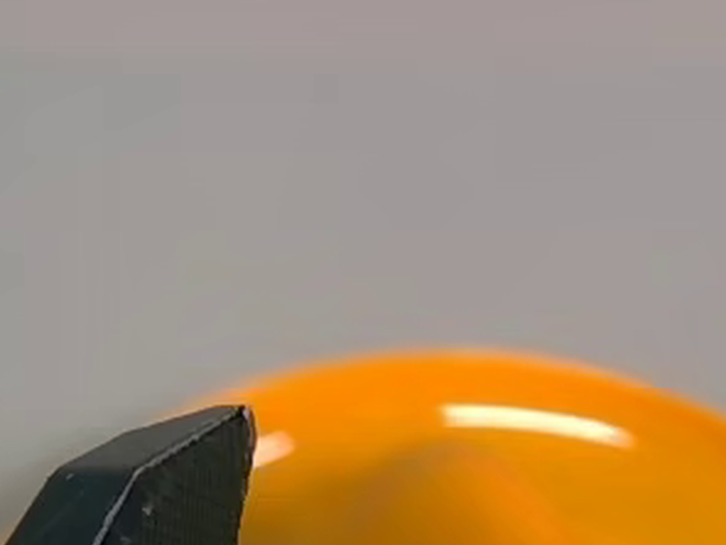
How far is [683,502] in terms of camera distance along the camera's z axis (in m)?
0.20

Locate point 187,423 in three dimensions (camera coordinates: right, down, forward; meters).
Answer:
(-0.017, 0.015, 0.096)

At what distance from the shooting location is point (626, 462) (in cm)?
20.3

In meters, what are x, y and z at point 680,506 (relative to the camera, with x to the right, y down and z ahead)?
(0.067, 0.050, 0.196)

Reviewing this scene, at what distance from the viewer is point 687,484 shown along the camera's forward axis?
197mm

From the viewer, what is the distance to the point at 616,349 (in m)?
0.25

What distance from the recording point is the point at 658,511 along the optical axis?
0.648 feet

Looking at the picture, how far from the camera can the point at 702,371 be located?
9.44 inches

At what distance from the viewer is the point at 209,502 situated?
0.09 meters

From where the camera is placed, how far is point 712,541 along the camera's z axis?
19.1cm

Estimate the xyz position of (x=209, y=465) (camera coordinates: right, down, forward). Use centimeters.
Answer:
(-1.4, 1.8, 9.3)

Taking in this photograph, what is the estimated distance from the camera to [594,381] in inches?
8.11
